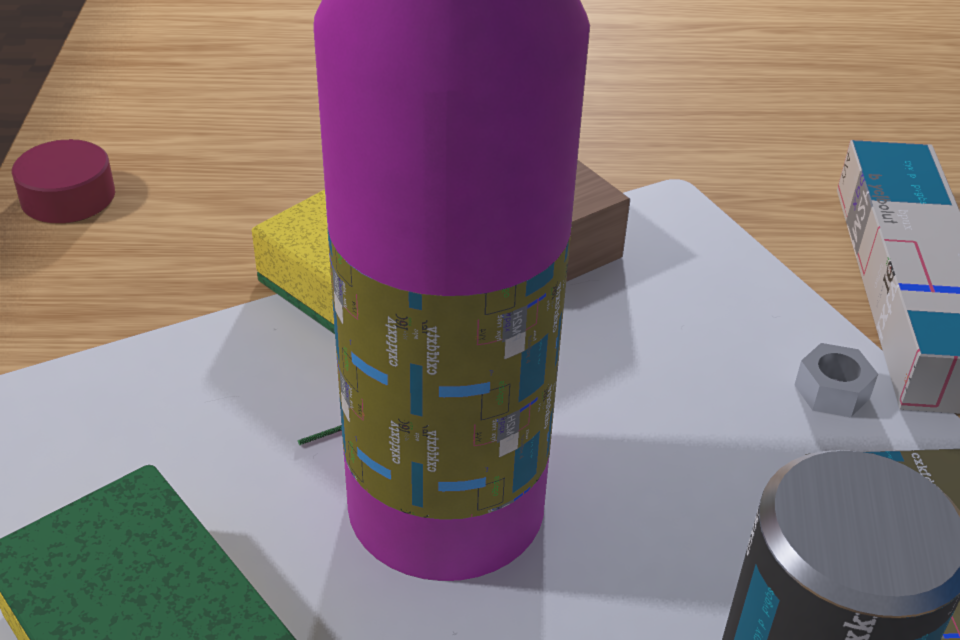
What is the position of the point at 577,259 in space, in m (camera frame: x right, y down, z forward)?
(0.053, -0.033, 0.642)

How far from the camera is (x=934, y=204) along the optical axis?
2.130 feet

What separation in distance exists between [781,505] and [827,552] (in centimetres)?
2.1

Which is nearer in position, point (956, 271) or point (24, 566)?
point (24, 566)

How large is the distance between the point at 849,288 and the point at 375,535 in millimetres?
314

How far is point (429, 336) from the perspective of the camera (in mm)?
405

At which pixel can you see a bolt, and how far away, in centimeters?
(320, 435), 55.2 centimeters

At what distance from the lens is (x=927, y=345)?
56.0cm

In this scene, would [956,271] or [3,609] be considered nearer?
[3,609]

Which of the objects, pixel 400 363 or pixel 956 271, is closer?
pixel 400 363

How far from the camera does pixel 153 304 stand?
626 millimetres

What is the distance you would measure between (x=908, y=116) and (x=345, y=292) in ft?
1.711

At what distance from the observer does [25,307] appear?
622 millimetres

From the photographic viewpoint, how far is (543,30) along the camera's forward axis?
0.349 m

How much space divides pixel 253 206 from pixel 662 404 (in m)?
0.275

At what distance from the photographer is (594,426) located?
22.25 inches

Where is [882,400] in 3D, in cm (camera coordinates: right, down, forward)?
(19.9, 4.0, 58.4)

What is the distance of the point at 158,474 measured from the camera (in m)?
0.481

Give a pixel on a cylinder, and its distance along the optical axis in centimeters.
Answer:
(63, 181), 66.8 centimeters
